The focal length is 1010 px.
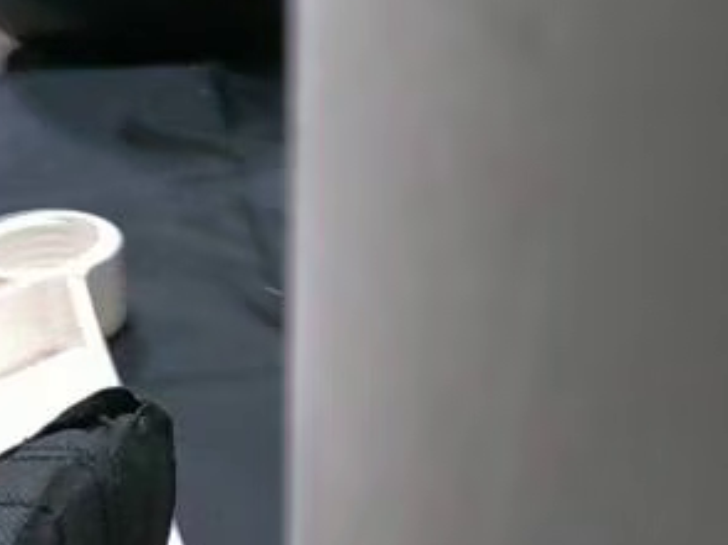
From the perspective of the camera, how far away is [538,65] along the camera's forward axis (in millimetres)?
57

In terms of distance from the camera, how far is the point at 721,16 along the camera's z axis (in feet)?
0.17

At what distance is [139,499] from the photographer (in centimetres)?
9.0

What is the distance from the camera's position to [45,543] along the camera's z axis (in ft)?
0.23

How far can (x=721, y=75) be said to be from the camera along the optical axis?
0.05m

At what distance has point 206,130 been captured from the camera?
555 millimetres

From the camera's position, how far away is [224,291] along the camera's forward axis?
0.40m

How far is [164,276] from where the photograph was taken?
410 millimetres

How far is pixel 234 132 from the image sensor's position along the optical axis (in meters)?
0.55

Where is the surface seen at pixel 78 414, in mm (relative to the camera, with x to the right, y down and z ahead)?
(-27, 13, 93)
